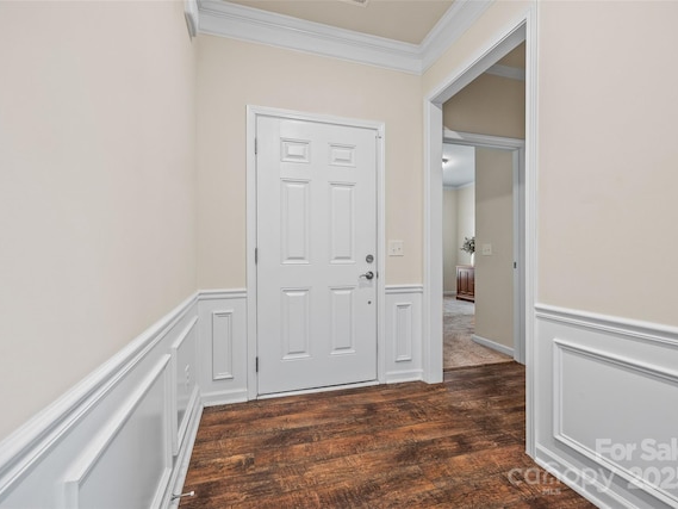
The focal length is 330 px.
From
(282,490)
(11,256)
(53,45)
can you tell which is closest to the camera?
(11,256)

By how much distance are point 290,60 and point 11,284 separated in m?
2.43

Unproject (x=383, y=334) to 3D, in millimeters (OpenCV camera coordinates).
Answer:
(347, 632, 2633)

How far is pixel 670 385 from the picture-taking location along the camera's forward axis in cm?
117

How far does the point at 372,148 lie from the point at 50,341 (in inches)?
93.4

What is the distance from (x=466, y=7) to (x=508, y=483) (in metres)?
2.69

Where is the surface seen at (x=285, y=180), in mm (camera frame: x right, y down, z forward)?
(-390, -536, 2410)

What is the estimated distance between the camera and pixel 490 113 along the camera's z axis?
2.95 meters

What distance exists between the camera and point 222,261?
2.31 metres

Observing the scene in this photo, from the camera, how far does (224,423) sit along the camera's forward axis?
204 cm

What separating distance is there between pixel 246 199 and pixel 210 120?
57cm

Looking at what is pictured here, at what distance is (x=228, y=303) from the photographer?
2.33 m

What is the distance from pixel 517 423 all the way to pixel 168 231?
87.3 inches

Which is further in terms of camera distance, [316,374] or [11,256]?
[316,374]

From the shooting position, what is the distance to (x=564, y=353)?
1543 mm

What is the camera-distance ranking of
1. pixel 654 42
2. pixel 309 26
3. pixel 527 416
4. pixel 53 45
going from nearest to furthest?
pixel 53 45 < pixel 654 42 < pixel 527 416 < pixel 309 26

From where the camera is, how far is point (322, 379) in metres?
2.51

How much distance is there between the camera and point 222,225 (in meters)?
2.30

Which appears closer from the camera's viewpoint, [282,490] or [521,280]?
[282,490]

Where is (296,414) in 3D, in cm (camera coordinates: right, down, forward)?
(-28, 103, 215)

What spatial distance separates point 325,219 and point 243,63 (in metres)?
1.23

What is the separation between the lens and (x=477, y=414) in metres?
2.14

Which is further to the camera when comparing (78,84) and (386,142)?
(386,142)
